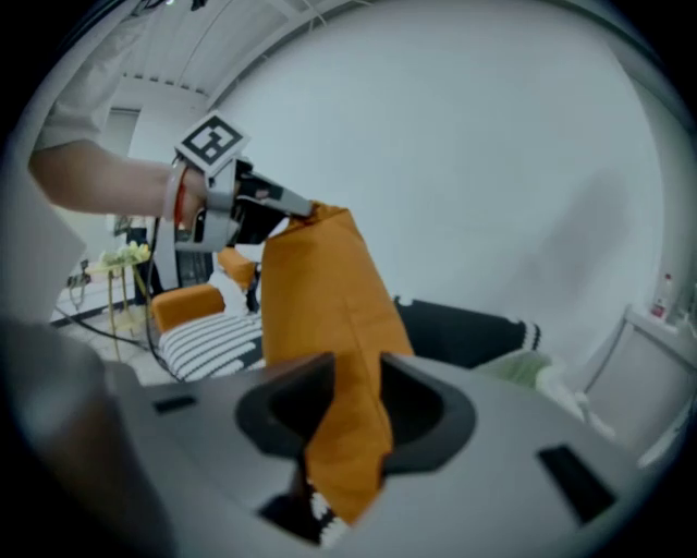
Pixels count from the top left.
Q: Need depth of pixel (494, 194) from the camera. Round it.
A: 41 centimeters.
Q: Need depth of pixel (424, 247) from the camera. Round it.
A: 57 centimeters.
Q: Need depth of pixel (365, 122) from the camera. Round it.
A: 57 centimeters.
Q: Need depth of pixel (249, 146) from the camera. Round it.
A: 97 centimeters.
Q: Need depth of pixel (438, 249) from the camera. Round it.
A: 54 centimeters.
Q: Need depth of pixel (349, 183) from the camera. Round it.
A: 66 centimeters.
